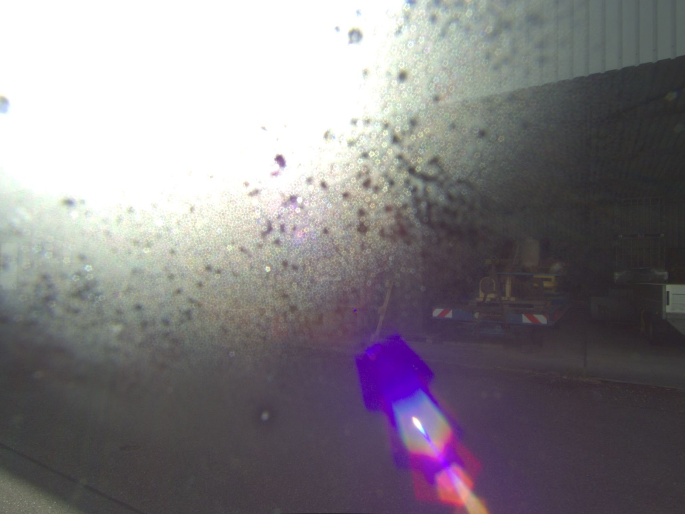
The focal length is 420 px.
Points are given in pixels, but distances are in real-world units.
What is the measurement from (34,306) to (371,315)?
9.74 meters

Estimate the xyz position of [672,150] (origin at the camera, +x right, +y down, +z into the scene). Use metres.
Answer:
(9.32, -2.87, 12.27)

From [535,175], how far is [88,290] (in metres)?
15.9

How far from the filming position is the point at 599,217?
1804 cm

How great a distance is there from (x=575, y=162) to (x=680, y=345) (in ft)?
22.9

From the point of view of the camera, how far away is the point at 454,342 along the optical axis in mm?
7753

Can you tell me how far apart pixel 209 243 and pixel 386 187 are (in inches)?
361

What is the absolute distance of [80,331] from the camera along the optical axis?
30.4 ft

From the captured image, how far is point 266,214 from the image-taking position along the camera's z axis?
2301 cm

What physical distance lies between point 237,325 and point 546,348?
6.35m

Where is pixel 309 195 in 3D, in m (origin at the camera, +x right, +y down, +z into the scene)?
(-1.53, -2.73, 19.34)

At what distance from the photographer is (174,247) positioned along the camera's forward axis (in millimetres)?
18801

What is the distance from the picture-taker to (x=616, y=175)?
14761 mm

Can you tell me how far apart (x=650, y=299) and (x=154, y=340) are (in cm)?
957

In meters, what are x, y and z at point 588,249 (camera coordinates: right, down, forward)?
(10.29, -0.30, 18.01)

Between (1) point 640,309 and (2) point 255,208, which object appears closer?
(1) point 640,309

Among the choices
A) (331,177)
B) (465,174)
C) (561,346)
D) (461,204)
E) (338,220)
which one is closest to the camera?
(561,346)

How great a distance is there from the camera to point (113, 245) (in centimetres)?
1714

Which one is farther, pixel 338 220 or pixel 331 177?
pixel 338 220

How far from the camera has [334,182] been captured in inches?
678

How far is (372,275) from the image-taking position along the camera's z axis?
30.9 feet

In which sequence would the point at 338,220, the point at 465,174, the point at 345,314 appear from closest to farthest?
the point at 345,314
the point at 465,174
the point at 338,220
